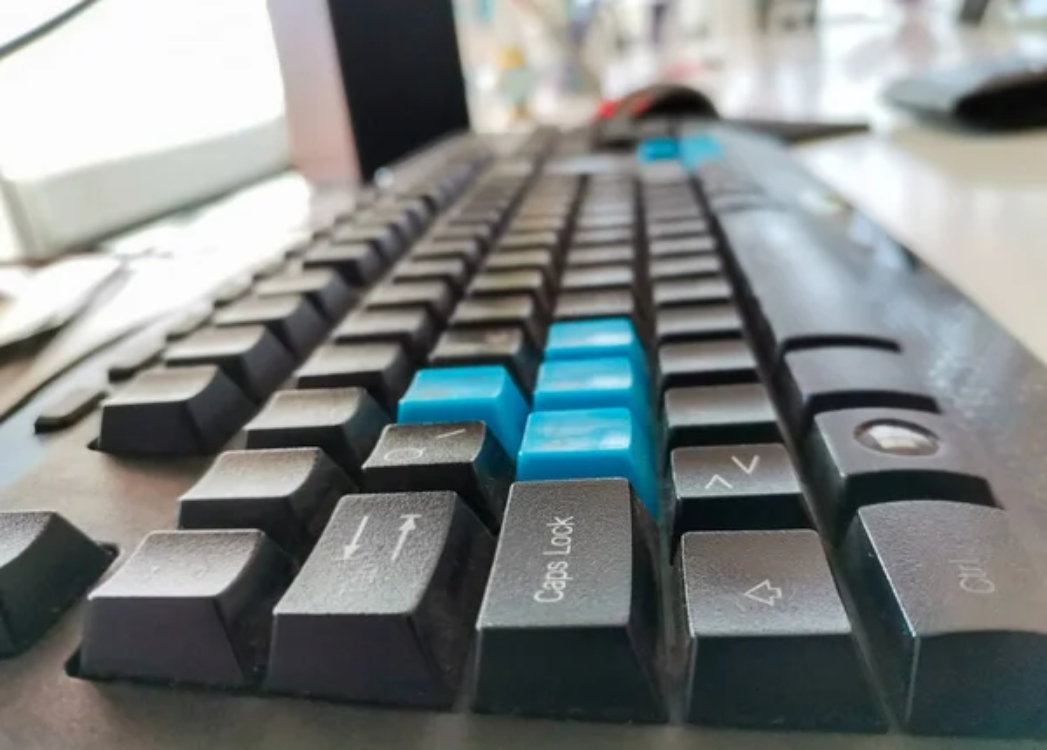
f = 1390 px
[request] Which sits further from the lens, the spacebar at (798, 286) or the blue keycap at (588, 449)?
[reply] the spacebar
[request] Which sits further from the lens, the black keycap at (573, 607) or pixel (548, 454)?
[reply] pixel (548, 454)
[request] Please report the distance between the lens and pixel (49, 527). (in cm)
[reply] 17.0 centimetres
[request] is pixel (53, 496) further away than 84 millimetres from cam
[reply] yes
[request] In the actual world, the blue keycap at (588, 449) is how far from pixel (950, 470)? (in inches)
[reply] 1.7 inches
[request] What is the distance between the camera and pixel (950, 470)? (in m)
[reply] 0.168 metres
